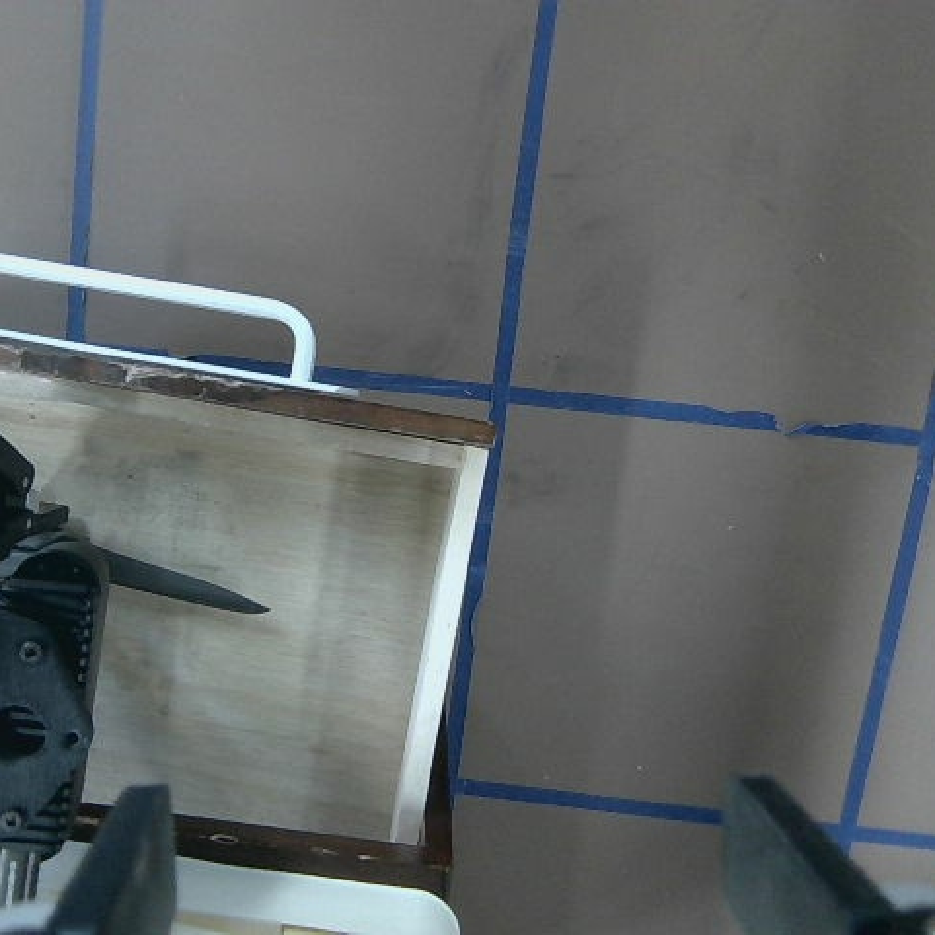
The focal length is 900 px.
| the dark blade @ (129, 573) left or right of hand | Left |
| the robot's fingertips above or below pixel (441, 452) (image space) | Below |
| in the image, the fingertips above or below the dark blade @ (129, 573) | Below |
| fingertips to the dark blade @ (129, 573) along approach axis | 23.8 cm |
